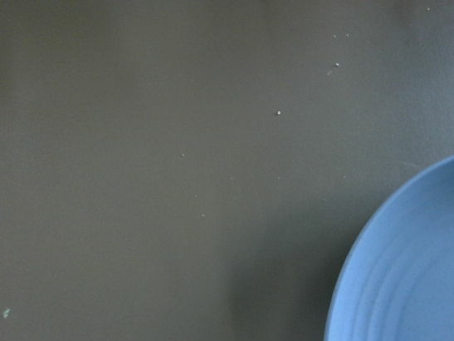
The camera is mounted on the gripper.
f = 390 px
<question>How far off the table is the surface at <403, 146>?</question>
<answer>About 0 in.</answer>
